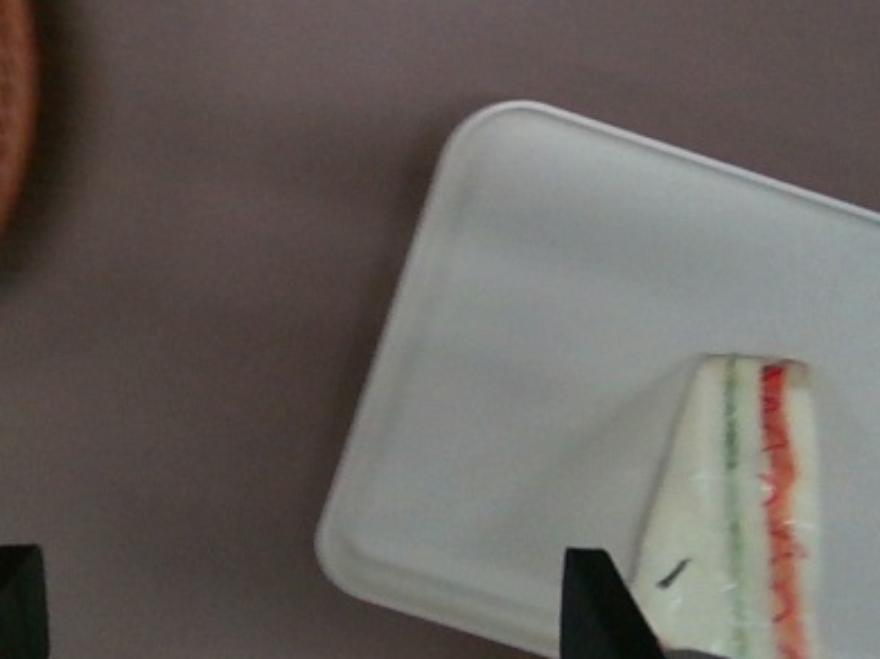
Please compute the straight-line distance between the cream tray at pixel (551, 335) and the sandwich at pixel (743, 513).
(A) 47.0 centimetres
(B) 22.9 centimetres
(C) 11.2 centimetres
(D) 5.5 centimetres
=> C
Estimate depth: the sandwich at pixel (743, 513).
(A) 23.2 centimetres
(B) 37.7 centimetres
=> B
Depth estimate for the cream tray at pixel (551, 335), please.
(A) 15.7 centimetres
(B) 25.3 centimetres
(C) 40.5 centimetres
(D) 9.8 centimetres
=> C
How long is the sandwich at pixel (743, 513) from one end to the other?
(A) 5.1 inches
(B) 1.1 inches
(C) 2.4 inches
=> A
